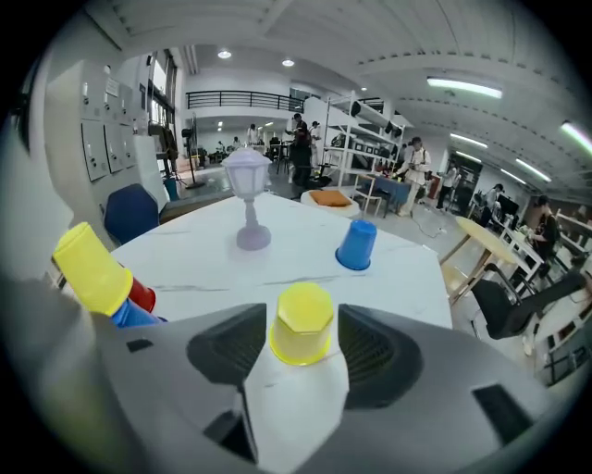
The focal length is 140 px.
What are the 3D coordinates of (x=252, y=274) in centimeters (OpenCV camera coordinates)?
(-8.1, 6.5, 22.5)

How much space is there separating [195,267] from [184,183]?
11.519ft

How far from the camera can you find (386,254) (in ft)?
0.963

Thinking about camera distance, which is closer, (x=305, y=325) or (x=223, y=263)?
(x=305, y=325)

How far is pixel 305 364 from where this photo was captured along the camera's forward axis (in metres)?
0.125

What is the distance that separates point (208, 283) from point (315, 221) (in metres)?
0.298

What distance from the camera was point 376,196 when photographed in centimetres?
201.3

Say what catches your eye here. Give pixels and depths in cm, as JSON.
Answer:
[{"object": "yellow cup", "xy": [301, 324], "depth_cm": 10.9}]

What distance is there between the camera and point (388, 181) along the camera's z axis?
2018mm

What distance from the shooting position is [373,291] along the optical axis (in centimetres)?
21.1

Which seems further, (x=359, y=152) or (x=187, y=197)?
(x=359, y=152)

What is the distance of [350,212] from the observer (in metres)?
1.792

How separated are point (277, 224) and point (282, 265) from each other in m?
0.147

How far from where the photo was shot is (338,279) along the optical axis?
0.757 feet

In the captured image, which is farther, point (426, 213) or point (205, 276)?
point (426, 213)

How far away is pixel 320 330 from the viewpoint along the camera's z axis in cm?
10.8

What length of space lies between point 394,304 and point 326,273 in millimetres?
127

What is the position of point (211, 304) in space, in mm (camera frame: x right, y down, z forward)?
(-129, 98, 171)
